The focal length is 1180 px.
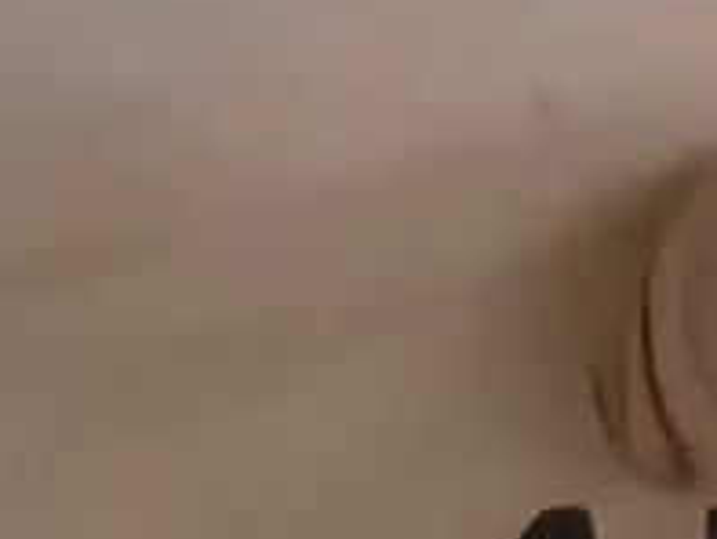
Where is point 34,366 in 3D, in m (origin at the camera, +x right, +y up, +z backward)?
(-0.029, -0.009, -0.113)

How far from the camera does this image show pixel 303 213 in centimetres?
11.9

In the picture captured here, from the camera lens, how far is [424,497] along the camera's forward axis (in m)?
0.124

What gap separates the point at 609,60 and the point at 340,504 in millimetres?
56

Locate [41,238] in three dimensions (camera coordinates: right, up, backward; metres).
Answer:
(-0.028, 0.003, -0.113)

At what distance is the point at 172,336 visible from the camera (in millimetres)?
117

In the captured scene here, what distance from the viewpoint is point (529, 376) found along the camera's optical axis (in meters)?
0.127

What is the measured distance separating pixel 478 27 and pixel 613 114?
0.70 inches

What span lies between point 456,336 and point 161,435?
0.031 metres

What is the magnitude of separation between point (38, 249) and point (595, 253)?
0.057m

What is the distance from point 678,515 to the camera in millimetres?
133

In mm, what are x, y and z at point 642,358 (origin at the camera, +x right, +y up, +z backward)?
(31, -10, -125)

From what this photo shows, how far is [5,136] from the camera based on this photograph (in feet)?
0.367

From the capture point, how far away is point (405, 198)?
0.401ft

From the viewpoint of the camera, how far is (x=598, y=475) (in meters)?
0.130

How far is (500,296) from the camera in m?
0.126
